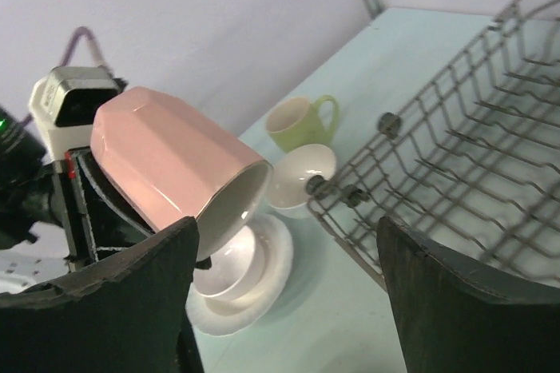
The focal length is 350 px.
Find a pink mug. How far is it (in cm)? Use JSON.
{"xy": [181, 168], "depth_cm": 19.7}
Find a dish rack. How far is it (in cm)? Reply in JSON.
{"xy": [490, 165], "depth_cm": 41.2}
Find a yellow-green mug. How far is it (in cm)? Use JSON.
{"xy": [295, 127], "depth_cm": 51.2}
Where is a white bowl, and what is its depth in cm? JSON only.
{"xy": [308, 161], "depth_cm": 53.2}
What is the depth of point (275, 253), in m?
0.470
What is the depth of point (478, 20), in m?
0.597
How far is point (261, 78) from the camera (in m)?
0.795
